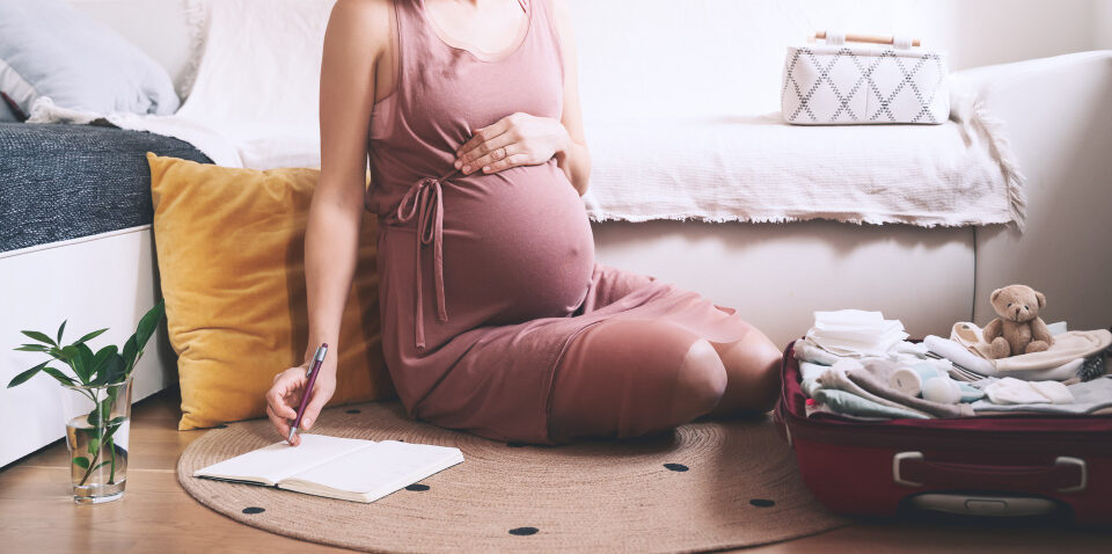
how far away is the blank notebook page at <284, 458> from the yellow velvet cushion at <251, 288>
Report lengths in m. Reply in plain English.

Estimated: 0.35 metres.

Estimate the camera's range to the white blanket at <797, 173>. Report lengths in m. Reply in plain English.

I'd estimate 2.36 metres.

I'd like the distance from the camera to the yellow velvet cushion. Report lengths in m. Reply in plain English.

The depth is 2.19 metres.

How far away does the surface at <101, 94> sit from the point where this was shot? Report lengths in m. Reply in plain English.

The surface at <101, 94> sits about 2.70 metres away.

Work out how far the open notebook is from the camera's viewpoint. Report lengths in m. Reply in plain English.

Somewhere near 1.89 metres.

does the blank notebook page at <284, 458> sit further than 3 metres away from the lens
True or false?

False

